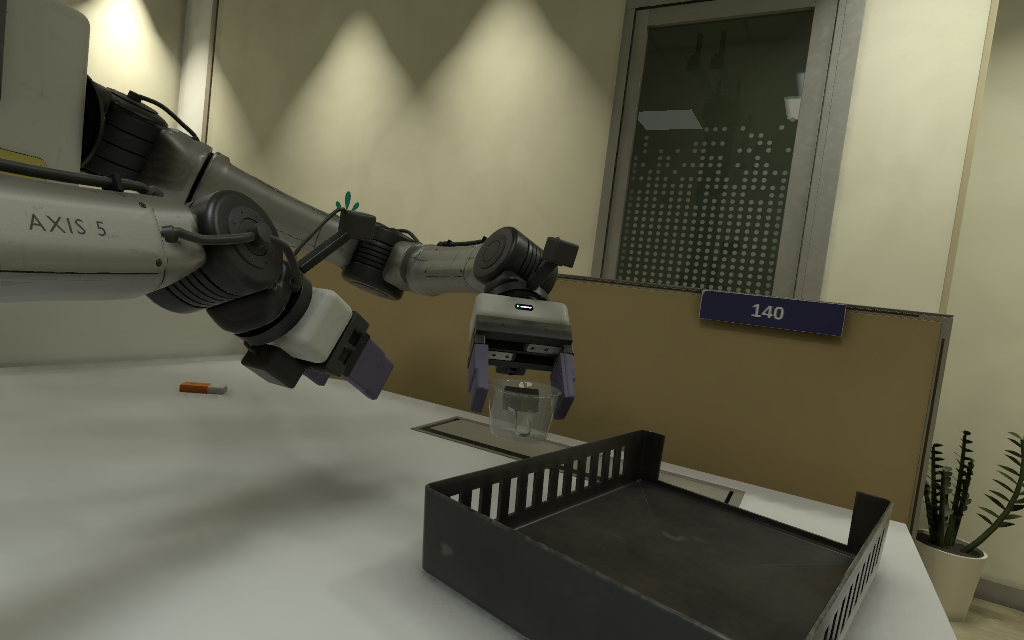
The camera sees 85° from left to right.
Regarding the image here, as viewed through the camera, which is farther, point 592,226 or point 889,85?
point 592,226

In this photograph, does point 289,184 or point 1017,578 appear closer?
point 1017,578

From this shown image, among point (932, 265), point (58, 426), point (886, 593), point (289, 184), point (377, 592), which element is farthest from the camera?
point (289, 184)

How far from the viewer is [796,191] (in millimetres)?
1931

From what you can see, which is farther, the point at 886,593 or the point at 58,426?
the point at 58,426

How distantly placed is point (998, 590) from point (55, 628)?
2851 millimetres

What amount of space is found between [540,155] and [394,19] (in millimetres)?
1133

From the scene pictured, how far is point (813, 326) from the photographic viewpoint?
0.77 metres

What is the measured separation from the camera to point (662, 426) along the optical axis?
0.88 m

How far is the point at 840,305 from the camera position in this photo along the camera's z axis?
75.7cm

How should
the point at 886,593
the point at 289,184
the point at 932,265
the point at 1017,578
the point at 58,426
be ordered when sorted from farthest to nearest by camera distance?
the point at 289,184 → the point at 1017,578 → the point at 932,265 → the point at 58,426 → the point at 886,593

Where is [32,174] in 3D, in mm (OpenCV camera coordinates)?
(-236, -71, 274)

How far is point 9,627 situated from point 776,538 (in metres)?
0.59

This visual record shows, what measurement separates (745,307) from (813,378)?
5.25 inches

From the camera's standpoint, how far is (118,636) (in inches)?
12.18

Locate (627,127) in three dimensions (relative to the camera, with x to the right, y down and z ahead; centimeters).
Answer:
(45.9, -76.4, 221.8)

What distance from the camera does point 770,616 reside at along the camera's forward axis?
403 millimetres

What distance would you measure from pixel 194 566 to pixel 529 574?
0.23 meters

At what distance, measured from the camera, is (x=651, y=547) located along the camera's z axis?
1.615 feet

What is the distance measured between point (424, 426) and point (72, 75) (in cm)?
58.5

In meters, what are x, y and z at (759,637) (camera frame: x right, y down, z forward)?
(0.166, 0.213, 0.375)

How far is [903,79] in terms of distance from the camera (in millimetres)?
1784

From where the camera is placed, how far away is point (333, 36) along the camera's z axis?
9.804 ft
